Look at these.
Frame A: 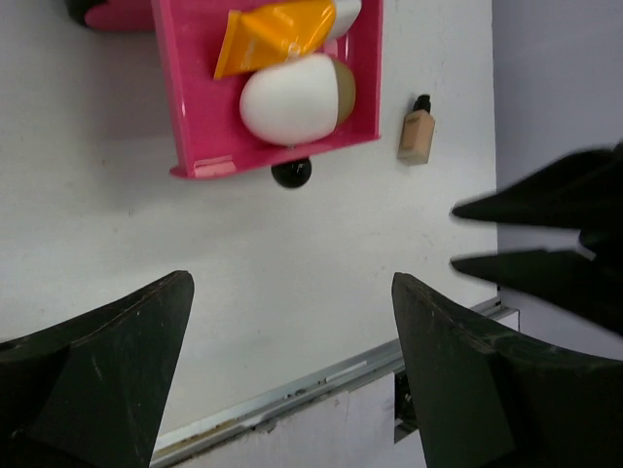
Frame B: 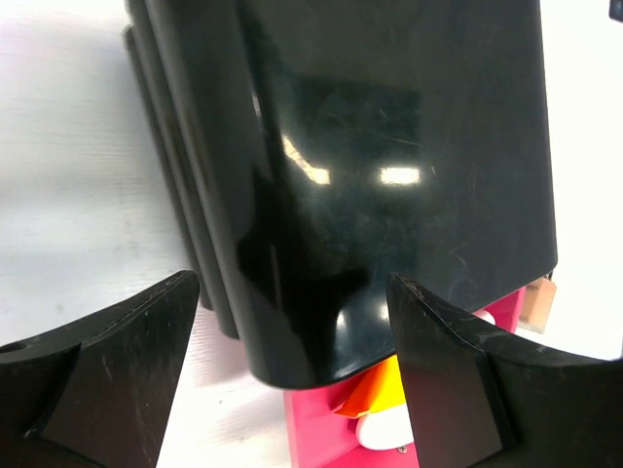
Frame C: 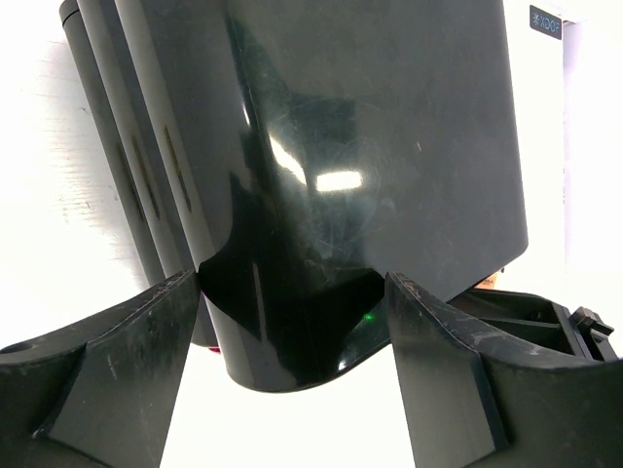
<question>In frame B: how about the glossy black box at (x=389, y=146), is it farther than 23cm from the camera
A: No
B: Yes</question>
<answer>A</answer>
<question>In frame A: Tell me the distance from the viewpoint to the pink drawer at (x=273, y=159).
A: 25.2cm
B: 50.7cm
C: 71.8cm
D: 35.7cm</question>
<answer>A</answer>
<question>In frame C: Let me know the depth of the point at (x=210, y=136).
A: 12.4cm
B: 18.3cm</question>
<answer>A</answer>
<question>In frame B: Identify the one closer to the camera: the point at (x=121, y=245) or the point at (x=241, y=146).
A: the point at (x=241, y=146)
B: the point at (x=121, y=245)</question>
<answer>A</answer>
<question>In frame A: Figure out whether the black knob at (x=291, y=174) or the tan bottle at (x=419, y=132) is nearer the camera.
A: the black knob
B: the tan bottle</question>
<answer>A</answer>
